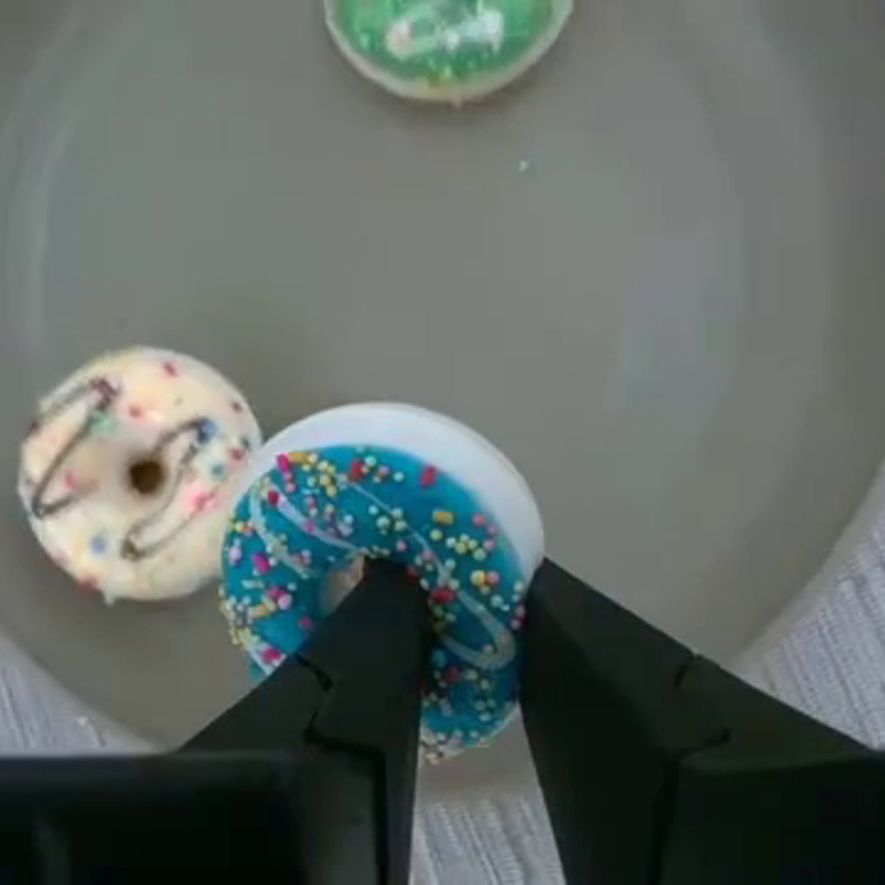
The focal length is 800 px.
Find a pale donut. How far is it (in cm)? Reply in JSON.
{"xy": [143, 438], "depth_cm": 15.4}
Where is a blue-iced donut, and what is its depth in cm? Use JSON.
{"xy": [377, 480], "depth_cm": 9.4}
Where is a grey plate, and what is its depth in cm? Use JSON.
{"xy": [601, 261], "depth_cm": 15.5}
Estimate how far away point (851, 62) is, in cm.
13.9
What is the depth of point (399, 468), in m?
0.094
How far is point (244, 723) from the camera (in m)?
0.062
